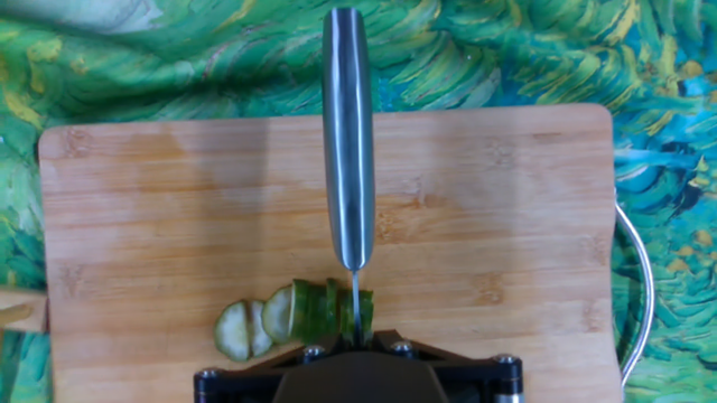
Carrying the cucumber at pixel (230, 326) to the handle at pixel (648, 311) means a horizontal move to the right in the frame.
Relative to the cutting board at pixel (185, 200), the handle is on the right in the image.
In this shot, the vertical image direction of the cutting board at pixel (185, 200) with respect to the cucumber is up.
For the cutting board at pixel (185, 200) versus the handle in the camera frame, the vertical direction is up.
